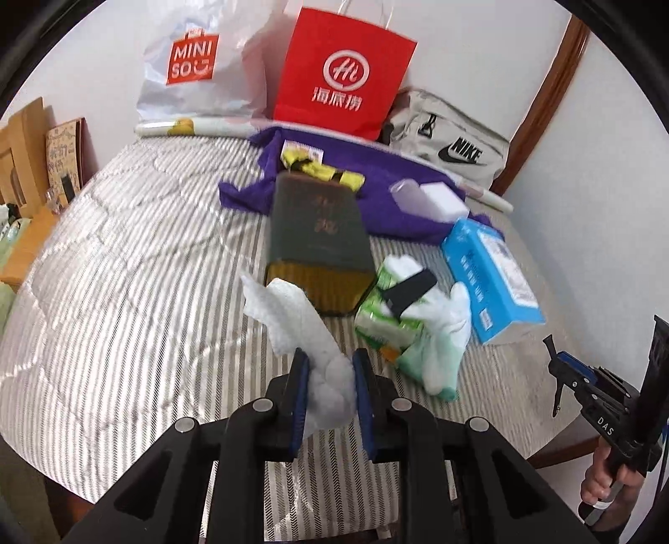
> At what distance from the camera does the striped bed at (125, 314) appear? I need it in mm. No need to be exact. Just the number.
161
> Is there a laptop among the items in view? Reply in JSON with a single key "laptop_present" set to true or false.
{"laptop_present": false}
> Depth difference? the white sponge block at (443, 201) vs. the white fluffy cloth at (292, 317). I need it in mm. No need to be exact. Just the number.
216
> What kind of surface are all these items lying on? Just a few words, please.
A striped, quilted mattress
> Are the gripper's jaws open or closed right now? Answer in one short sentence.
The gripper is open, with a gap between its two jaws.
